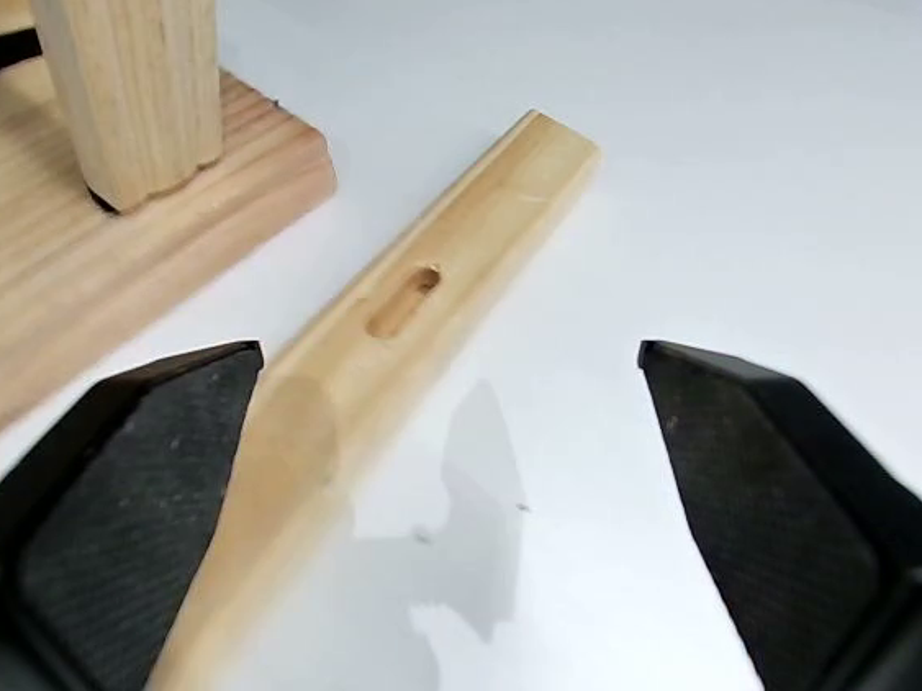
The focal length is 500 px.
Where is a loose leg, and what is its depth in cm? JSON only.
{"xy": [511, 198], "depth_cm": 18.5}
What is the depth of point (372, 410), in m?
0.14
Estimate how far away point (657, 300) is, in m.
0.19
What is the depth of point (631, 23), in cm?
29.6
